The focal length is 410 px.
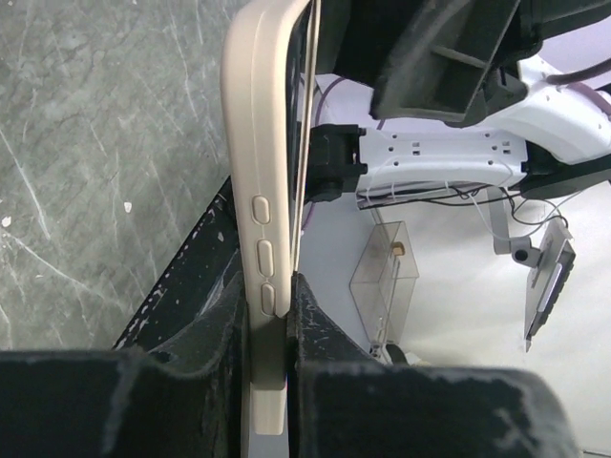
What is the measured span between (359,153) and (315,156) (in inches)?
2.04

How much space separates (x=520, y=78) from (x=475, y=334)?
887mm

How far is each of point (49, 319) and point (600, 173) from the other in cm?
52.9

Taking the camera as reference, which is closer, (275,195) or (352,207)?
(275,195)

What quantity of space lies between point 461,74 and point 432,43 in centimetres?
4.0

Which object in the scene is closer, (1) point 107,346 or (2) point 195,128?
(1) point 107,346

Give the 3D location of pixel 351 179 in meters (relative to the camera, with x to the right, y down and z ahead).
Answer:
(0.054, -0.058, 0.487)

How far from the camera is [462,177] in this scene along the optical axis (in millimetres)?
500

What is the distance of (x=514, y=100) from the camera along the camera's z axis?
318 mm

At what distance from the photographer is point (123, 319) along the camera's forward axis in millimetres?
366

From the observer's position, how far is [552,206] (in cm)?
82.1

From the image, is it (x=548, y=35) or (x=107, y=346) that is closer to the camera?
(x=548, y=35)

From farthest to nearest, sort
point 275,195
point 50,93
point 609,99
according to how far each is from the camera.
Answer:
point 609,99, point 50,93, point 275,195

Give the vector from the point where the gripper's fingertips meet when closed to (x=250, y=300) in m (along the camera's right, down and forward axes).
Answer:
(-0.003, 0.000, -0.043)

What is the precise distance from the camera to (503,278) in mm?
975

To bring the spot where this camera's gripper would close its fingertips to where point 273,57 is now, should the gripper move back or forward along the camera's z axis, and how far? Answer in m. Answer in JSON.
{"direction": "back", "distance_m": 0.078}

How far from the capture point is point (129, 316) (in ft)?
1.22

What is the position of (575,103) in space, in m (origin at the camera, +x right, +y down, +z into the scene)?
(0.241, -0.112, 0.375)

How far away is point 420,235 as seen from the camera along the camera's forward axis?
38.70 inches

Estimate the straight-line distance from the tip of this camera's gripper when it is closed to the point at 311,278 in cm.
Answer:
53.5

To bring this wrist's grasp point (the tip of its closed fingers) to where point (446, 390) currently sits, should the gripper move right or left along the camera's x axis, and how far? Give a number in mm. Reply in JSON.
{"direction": "right", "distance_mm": 23}

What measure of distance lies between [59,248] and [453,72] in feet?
1.02

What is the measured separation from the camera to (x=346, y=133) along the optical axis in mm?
492

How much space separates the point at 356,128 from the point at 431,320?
0.75 meters

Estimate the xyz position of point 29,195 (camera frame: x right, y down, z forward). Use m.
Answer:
(-0.212, -0.026, 0.307)

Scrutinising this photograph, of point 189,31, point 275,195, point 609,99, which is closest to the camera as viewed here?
point 275,195

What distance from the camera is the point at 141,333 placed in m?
0.38
